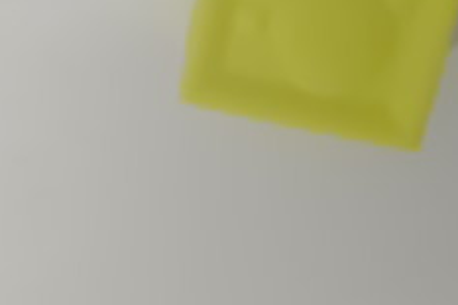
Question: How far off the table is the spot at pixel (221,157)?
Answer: roughly 0.0 centimeters

